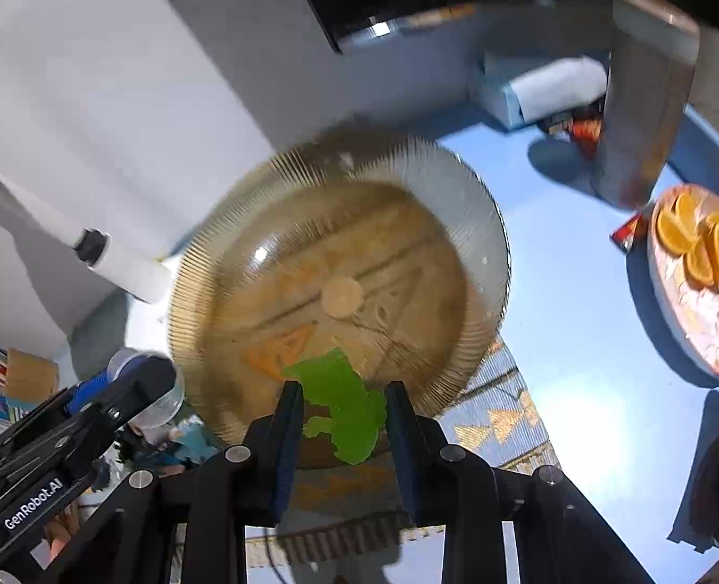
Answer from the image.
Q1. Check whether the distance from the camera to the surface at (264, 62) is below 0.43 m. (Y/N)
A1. Y

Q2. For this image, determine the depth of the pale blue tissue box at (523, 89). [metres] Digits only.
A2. 0.254

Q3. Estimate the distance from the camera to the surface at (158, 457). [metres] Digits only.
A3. 0.251

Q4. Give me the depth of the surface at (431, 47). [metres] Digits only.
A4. 0.276

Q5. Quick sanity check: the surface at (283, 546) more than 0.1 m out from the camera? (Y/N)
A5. Y

